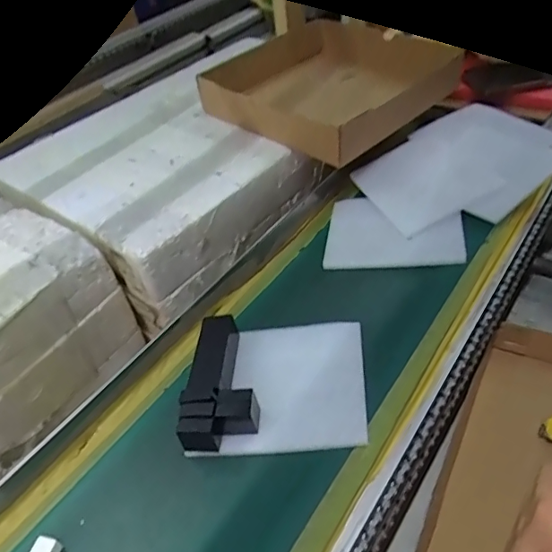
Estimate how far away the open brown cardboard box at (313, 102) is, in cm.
60.2
